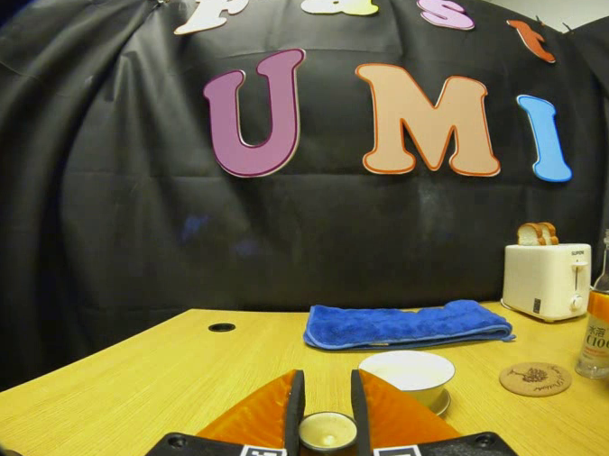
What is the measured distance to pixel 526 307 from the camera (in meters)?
0.422

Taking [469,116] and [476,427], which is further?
[469,116]

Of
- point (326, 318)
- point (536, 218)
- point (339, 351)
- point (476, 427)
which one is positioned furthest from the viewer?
point (536, 218)

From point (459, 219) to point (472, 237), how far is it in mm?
56

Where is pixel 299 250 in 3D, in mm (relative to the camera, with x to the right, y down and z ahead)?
(-10, 56, 617)

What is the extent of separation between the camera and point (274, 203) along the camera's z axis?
61.2cm

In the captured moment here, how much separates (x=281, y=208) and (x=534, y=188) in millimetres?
612

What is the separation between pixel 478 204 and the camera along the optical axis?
0.554m

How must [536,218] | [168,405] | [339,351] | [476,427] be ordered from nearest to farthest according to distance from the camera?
[476,427] < [168,405] < [339,351] < [536,218]

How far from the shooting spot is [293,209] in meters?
0.608

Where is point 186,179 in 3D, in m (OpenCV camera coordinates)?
(-0.279, -0.131, 0.634)

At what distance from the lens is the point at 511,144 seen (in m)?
0.539

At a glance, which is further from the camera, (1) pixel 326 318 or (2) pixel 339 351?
(1) pixel 326 318

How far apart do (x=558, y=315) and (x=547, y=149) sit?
485 millimetres

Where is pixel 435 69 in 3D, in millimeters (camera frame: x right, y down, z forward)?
(307, -451, 556)

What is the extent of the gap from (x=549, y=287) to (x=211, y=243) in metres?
0.701

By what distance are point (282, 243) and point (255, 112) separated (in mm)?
335

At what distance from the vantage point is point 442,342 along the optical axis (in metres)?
0.358

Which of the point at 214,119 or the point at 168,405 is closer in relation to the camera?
the point at 168,405

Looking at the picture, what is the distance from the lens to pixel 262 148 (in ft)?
1.864

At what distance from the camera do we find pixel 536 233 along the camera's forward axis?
0.427 m

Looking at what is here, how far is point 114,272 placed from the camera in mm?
564

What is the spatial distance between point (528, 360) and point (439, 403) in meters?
0.185
